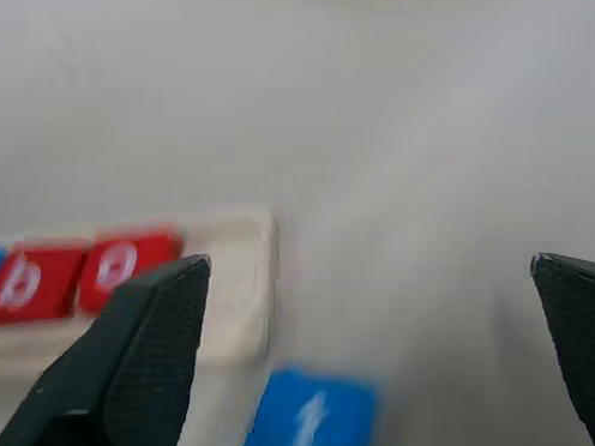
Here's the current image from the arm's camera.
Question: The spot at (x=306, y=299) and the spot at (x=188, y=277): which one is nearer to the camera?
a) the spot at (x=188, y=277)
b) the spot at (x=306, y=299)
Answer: a) the spot at (x=188, y=277)

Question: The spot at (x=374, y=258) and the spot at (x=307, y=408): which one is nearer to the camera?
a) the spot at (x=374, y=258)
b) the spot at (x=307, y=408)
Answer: b) the spot at (x=307, y=408)

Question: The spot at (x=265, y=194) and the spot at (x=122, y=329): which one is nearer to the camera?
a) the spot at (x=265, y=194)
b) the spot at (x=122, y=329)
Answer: b) the spot at (x=122, y=329)

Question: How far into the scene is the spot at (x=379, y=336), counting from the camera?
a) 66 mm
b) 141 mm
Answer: b) 141 mm

